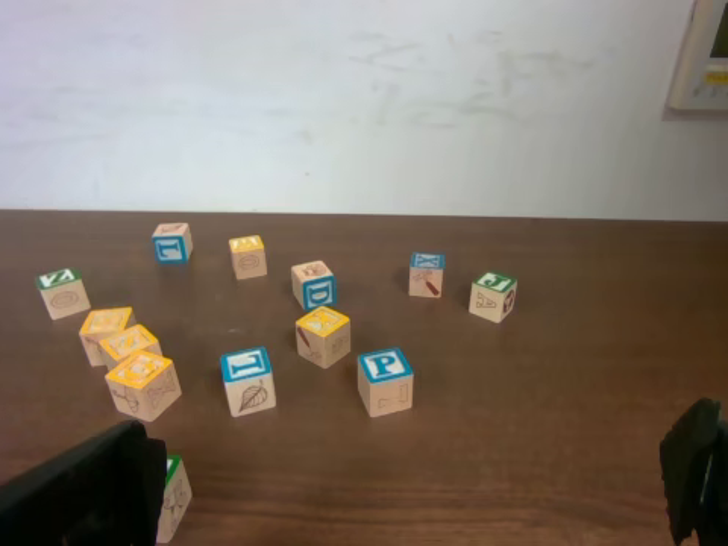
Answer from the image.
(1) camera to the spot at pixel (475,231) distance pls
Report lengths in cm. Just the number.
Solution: 58.8
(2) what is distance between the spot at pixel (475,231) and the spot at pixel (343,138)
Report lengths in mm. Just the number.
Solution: 193
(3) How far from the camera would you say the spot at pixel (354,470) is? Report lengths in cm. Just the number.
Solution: 29.4
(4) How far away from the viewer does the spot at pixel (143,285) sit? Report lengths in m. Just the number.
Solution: 0.483
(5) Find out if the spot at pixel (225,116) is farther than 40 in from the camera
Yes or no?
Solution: No
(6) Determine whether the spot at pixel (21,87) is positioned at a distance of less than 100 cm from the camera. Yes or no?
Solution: Yes
